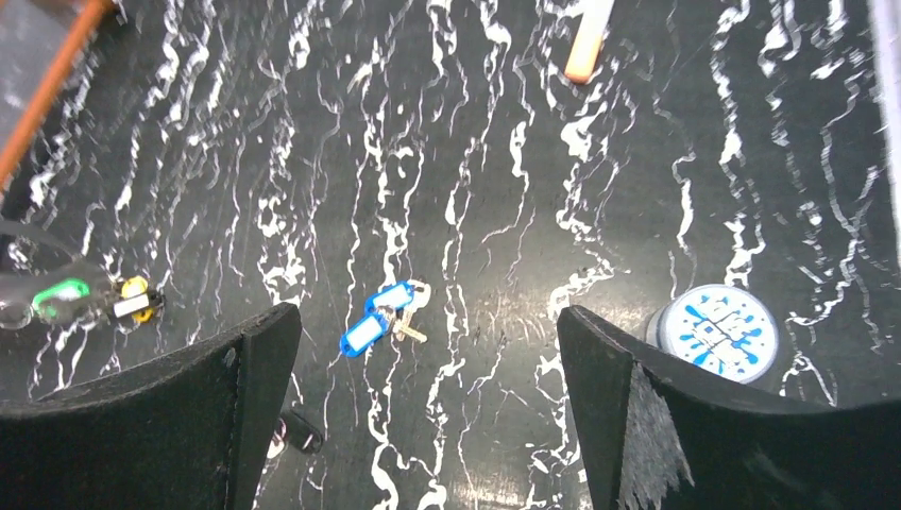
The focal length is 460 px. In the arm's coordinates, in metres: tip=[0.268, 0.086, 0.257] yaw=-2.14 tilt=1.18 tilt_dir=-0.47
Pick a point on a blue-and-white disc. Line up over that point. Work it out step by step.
Blue-and-white disc: at (714, 332)
Going straight down, the gripper lands at: (508, 363)
Gap right in the image ≈ 0.138 m
Gap up in the image ≈ 0.011 m
Image right, in the arm's axes = (cos(yaw), sin(yaw)) = (cos(-2.14), sin(-2.14)) = (-0.539, -0.842)
Image up, in the arm's axes = (-sin(yaw), cos(yaw)) = (0.842, -0.539)
Move = gap right × image right + gap up × image up = 0.138 × (-0.539, -0.842) + 0.011 × (0.842, -0.539) = (-0.065, -0.122) m
New position = tip + move = (0.268, 0.086) + (-0.065, -0.122) = (0.203, -0.036) m
Length of the move = √((-0.065)² + (-0.122)²) = 0.138 m
Lined up to begin with (within 0.02 m)? 0.138 ≥ 0.02, so no
